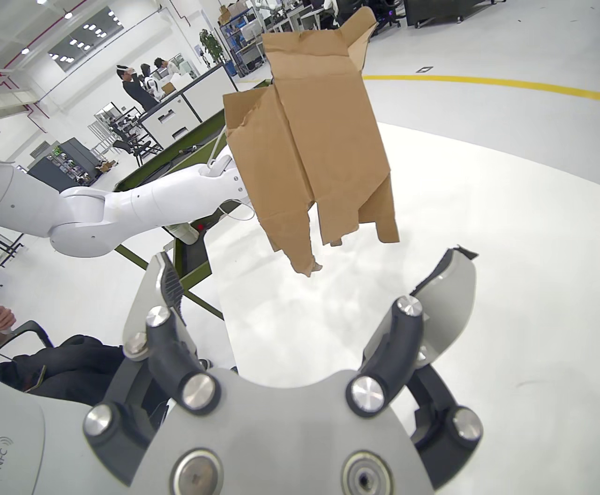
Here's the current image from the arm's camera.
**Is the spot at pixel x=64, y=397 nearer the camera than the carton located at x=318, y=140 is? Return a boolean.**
False

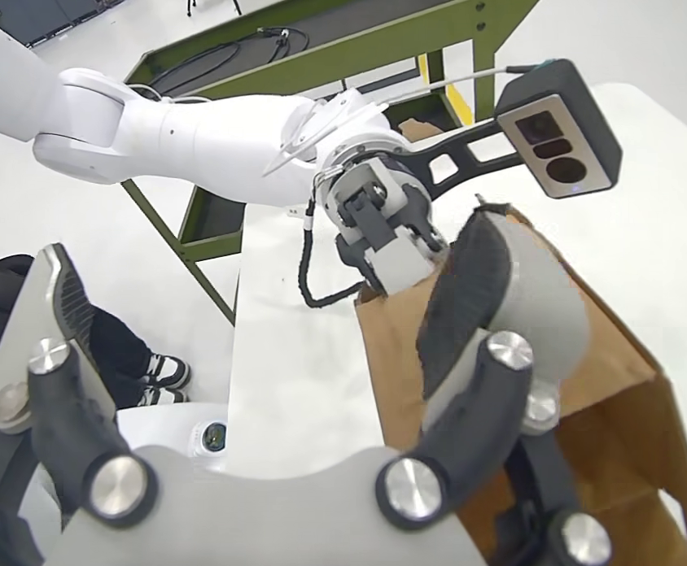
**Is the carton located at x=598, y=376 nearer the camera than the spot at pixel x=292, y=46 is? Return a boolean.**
True

